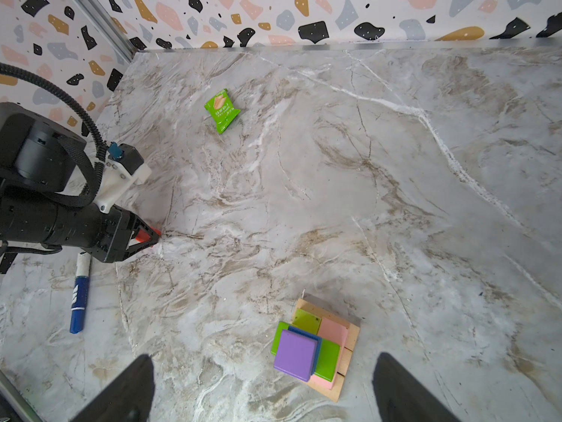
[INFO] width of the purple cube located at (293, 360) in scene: 1.2 inches
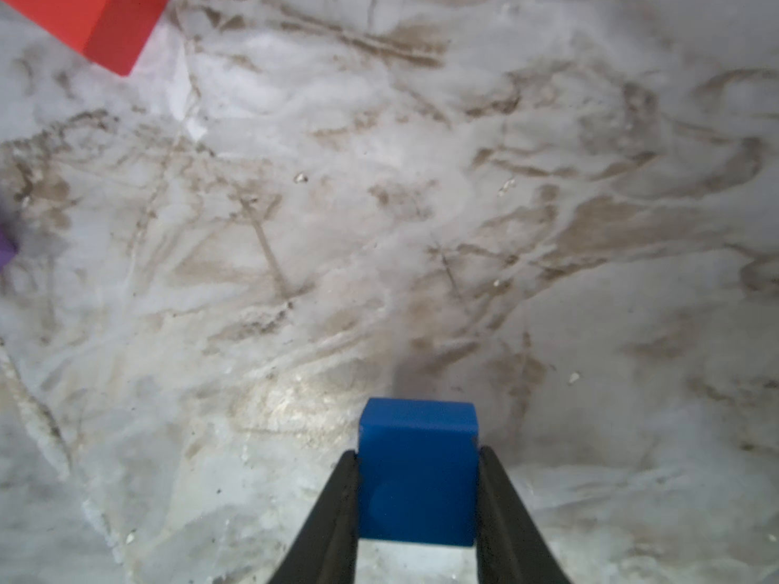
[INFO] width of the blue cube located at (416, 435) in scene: 1.1 inches
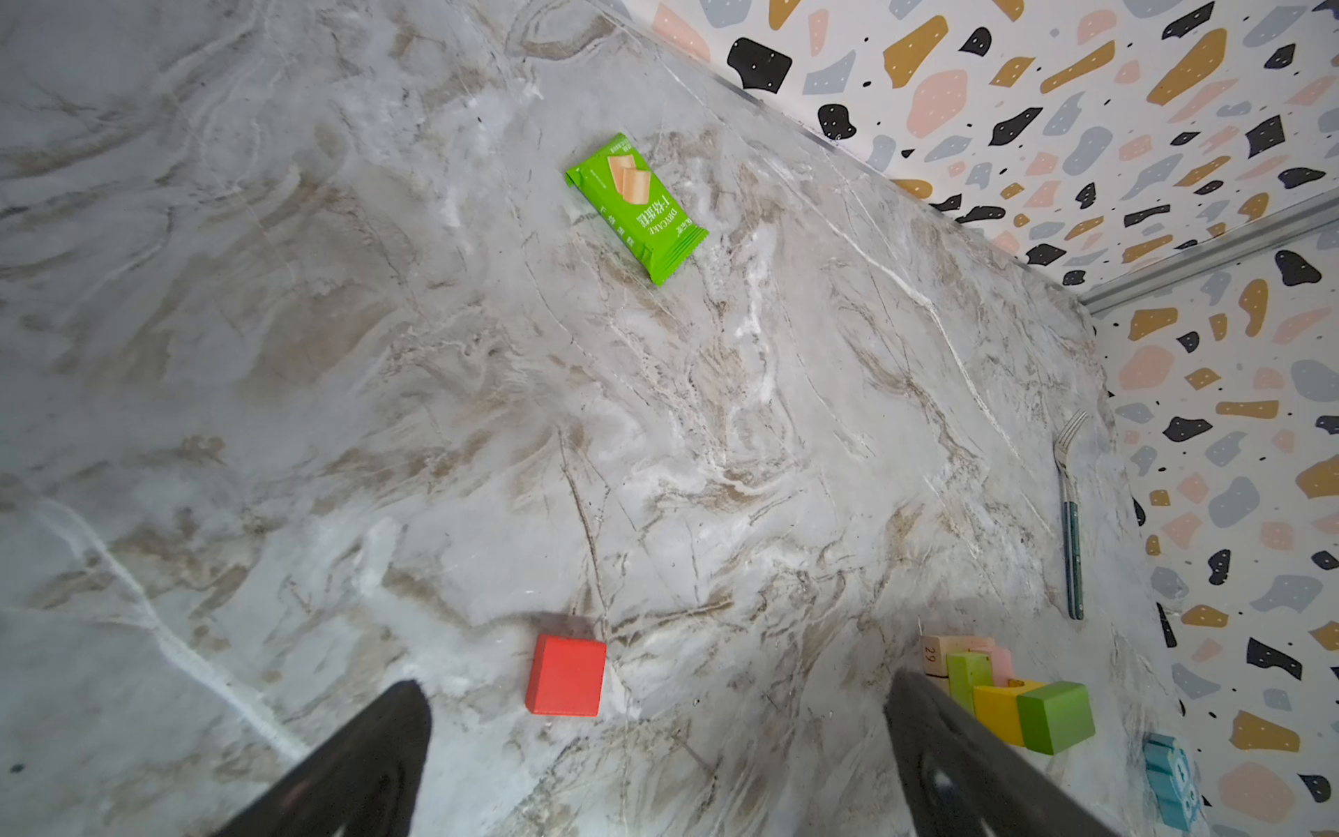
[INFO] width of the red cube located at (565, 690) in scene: 1.3 inches
